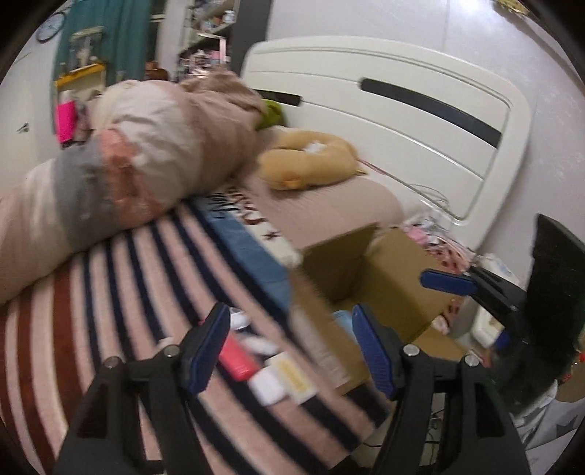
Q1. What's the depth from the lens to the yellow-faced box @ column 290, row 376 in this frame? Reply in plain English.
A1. 29.5cm from the camera.

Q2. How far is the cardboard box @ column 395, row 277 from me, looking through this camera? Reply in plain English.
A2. The cardboard box @ column 395, row 277 sits about 31.1cm away.

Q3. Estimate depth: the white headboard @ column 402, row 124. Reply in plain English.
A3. Its depth is about 58.9cm.

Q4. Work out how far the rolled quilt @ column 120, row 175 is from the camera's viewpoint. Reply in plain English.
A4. I'd estimate 39.1cm.

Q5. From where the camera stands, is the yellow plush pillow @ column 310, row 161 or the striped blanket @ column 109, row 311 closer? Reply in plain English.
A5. The striped blanket.

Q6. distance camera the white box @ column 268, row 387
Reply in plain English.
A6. Roughly 27.8cm.

